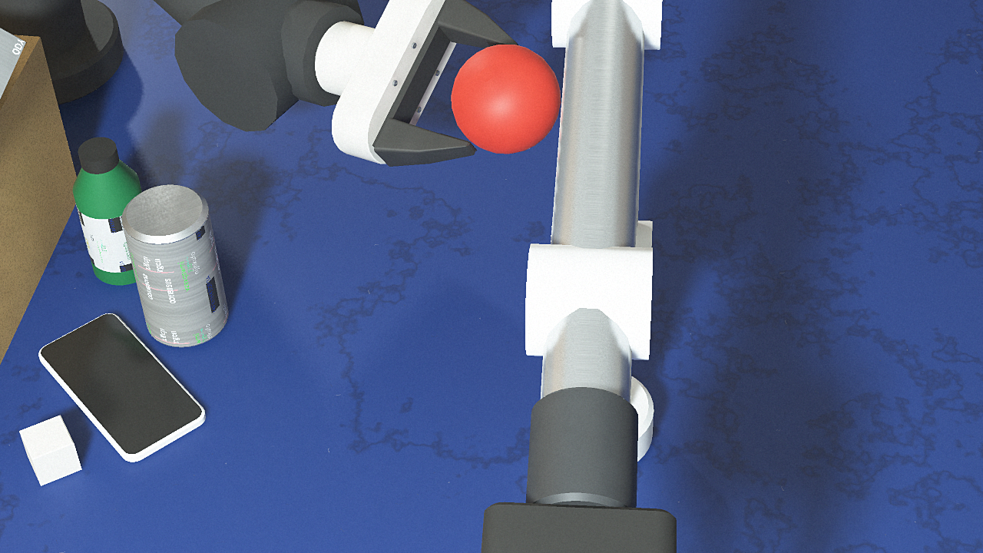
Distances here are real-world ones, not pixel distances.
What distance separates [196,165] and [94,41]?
0.585ft

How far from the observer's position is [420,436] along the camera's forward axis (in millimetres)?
1345

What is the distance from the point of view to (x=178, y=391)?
1.374m

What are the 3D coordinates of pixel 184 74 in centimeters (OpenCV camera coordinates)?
(-25.3, -16.7, 146.8)

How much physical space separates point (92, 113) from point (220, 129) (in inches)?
4.87

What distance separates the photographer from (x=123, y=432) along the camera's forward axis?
4.418 feet

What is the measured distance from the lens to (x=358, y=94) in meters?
1.372

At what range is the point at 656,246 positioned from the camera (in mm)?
1485

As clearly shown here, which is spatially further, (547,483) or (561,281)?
(561,281)

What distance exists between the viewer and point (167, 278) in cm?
135.9

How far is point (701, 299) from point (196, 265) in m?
0.405

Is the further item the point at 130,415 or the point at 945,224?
the point at 945,224

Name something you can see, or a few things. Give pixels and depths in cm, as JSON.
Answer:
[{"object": "block", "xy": [51, 450], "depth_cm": 130.5}, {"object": "phone", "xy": [122, 387], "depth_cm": 137.9}]

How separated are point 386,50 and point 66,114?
1.315 ft

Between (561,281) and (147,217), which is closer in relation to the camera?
(561,281)

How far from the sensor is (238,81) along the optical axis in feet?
4.692

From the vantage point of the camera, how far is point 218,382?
1391 millimetres

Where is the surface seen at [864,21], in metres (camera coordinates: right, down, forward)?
(0.356, -0.244, 1.696)
